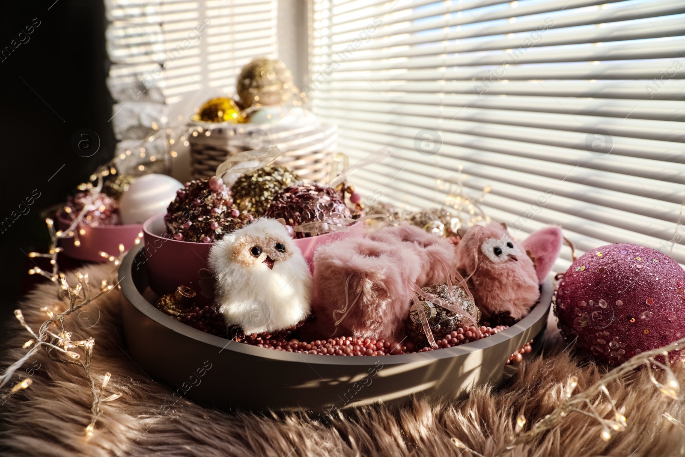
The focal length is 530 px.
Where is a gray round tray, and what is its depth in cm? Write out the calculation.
Position in the image: (300, 371)
Opposite edges: (129, 350), (536, 340)
Size in the image = √((536 − 129)² + (350 − 340)²) = 407 px
Physical size ≈ 31.4 cm
Depth = focal length × physical size / size in the image = 530 × 31.4 / 407 = 40.9 cm
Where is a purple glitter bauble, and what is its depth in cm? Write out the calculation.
Position in the image: (308, 206)
Opposite edges: (269, 207), (346, 205)
Size in the image = √((346 − 269)² + (207 − 205)²) = 77 px
Physical size ≈ 7.6 cm
Depth = focal length × physical size / size in the image = 530 × 7.6 / 77 = 52.3 cm
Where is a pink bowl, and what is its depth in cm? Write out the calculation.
Position in the image: (195, 255)
Opposite edges: (135, 261), (361, 235)
Size in the image = √((361 − 135)² + (261 − 235)²) = 227 px
Physical size ≈ 21.5 cm
Depth = focal length × physical size / size in the image = 530 × 21.5 / 227 = 50.2 cm
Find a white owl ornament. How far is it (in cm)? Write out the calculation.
Position in the image: (261, 278)
Opposite edges: (245, 227), (277, 330)
Size in the image = √((277 − 245)² + (330 − 227)²) = 108 px
Physical size ≈ 8.8 cm
Depth = focal length × physical size / size in the image = 530 × 8.8 / 108 = 43.2 cm
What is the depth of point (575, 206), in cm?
64.5
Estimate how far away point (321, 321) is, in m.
0.462
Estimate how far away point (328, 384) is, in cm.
39.0
